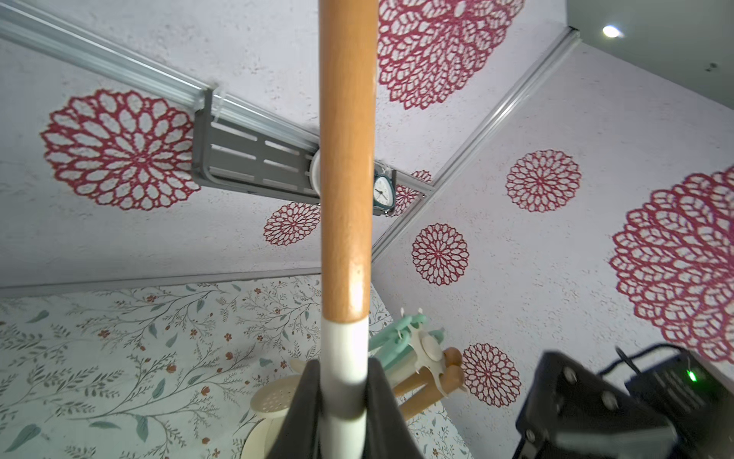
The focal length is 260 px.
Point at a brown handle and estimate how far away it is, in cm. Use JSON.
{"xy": [348, 18], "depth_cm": 5.7}
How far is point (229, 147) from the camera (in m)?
0.387
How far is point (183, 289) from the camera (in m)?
0.586
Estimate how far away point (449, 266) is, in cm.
89.4
